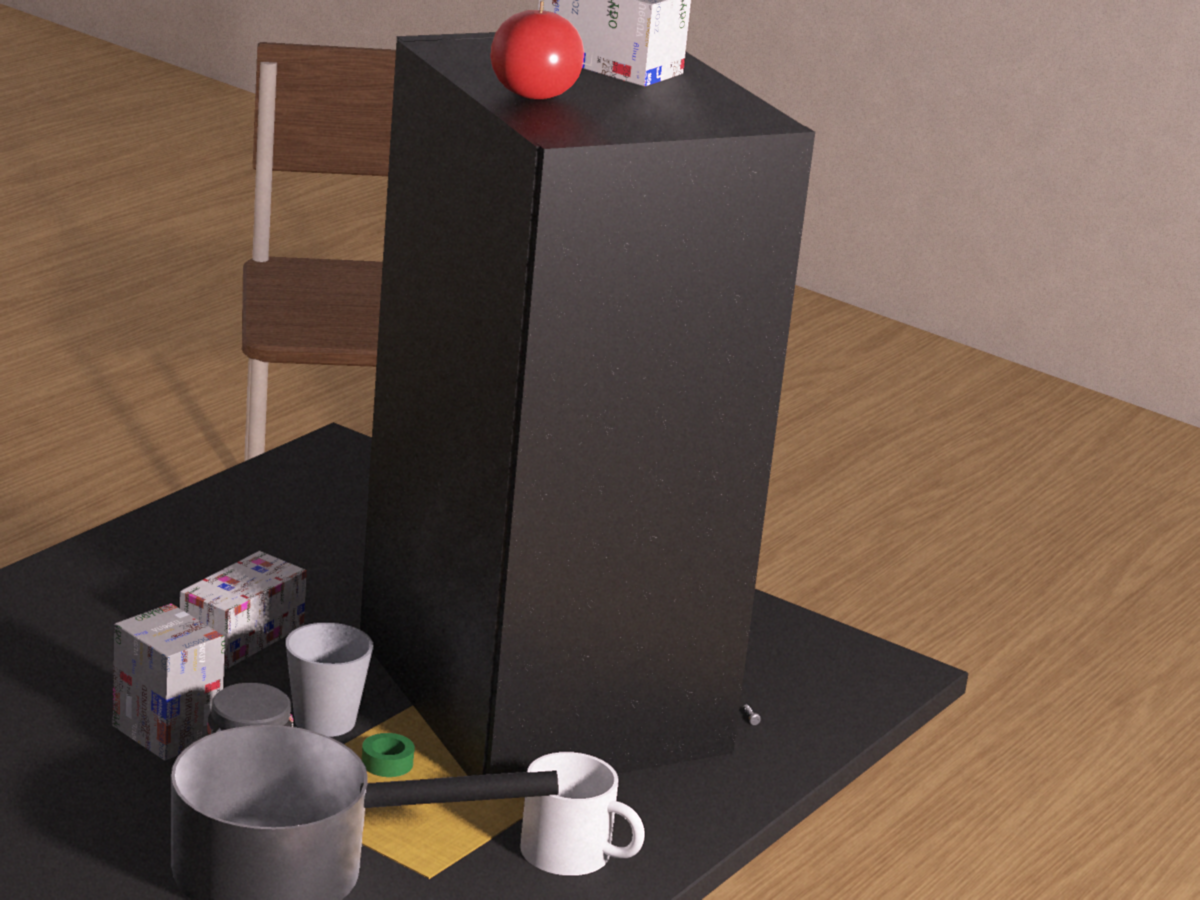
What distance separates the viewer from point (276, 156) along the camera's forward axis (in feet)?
15.04

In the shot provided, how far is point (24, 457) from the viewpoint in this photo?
4900 millimetres

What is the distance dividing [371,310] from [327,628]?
1.96m

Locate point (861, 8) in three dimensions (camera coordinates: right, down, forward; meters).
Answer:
(0.573, -0.967, 5.783)

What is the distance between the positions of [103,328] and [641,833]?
336.6 cm

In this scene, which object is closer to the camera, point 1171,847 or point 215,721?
point 215,721

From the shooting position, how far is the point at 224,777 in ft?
7.80

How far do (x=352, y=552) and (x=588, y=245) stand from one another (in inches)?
29.40

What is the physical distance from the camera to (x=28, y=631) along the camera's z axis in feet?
8.80

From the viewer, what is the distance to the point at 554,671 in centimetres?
244.9

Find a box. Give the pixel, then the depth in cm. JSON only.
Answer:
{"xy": [165, 679], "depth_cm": 244.9}

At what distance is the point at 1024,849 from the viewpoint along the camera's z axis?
3.99 metres

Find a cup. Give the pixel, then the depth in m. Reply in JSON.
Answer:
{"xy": [327, 675], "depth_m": 2.510}

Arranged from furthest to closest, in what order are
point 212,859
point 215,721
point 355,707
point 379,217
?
1. point 379,217
2. point 355,707
3. point 215,721
4. point 212,859

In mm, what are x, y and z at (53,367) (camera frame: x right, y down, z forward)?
(-1094, -165, 5285)

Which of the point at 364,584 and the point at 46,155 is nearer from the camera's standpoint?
the point at 364,584

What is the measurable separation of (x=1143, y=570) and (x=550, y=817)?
9.064 ft

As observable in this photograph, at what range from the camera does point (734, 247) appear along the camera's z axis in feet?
7.67

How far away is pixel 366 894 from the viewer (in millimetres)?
2317
